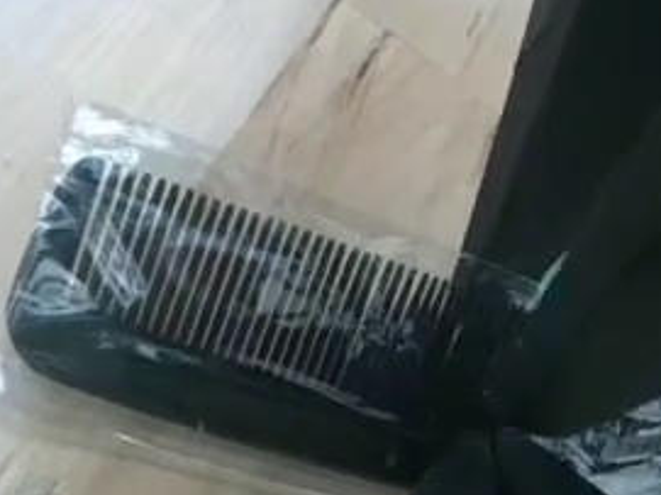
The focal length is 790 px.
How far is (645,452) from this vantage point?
4.38 inches

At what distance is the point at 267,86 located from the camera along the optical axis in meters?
0.13

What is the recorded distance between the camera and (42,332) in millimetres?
97

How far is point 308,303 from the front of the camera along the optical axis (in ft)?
0.34

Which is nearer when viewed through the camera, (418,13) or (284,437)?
(284,437)

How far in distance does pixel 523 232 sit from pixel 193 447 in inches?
1.98

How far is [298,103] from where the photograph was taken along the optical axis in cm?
12.8

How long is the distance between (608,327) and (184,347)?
51mm

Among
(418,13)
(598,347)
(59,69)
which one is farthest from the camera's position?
(418,13)

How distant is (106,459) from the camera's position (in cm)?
9.5

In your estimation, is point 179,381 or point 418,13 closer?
point 179,381

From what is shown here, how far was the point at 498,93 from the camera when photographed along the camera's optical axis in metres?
0.15

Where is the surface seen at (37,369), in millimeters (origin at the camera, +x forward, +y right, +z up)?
(96, -34, -15)

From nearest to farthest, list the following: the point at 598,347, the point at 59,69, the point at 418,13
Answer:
the point at 598,347
the point at 59,69
the point at 418,13

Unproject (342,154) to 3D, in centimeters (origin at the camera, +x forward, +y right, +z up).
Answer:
(12.7, 0.2, 1.4)

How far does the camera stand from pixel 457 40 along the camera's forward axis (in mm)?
147

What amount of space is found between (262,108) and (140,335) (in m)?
0.04

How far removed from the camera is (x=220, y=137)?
120 millimetres

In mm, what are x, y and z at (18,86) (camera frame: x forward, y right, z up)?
(112, -40, 21)

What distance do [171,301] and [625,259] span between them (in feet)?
0.18

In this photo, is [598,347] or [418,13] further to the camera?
[418,13]

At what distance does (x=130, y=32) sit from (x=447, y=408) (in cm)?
7.1

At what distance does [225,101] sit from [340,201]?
0.02 meters
